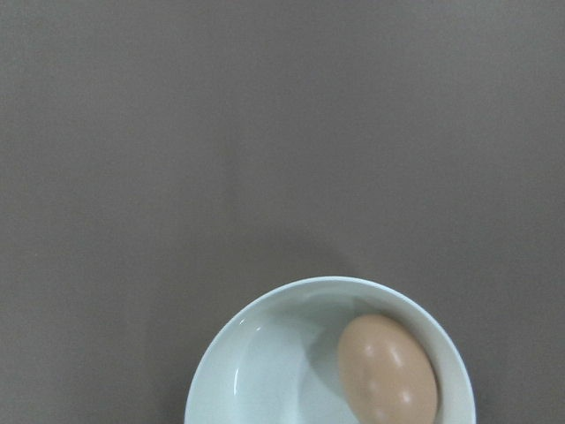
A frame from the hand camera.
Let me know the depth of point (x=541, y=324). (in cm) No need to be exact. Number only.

22

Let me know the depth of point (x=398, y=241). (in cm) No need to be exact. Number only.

22

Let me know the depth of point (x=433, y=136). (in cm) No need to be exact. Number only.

23

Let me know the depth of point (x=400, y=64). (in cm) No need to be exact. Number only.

23

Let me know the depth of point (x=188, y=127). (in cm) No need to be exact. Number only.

22

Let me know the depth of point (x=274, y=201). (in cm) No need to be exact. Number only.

22

